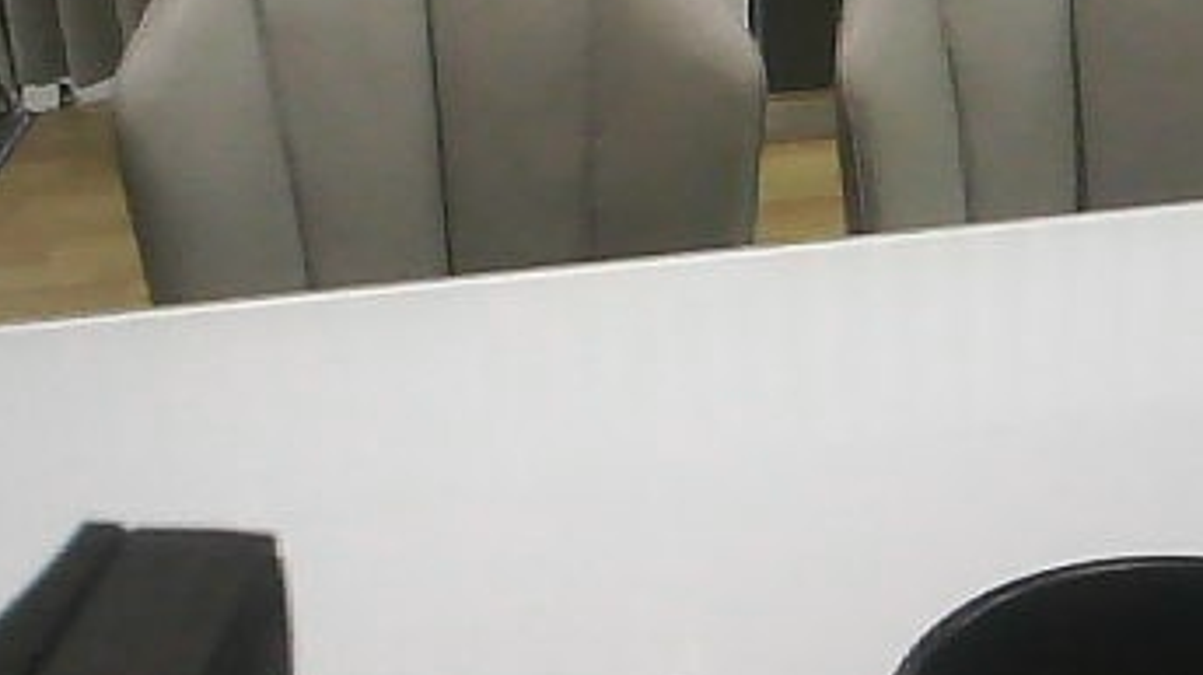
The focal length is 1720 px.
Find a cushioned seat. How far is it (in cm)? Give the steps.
Pixel: (431, 54)
Opposite edges: (117, 86), (732, 19)
Size in pixels = √((732 − 117)² + (86 − 19)²) = 619 px
Actual size ≈ 41.7 cm
Distance from the camera = focal length × actual size ÷ size in pixels = 1720 × 41.7 ÷ 619 = 115.9 cm
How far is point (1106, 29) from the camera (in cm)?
137.1
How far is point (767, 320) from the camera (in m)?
0.862
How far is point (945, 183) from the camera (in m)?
1.310
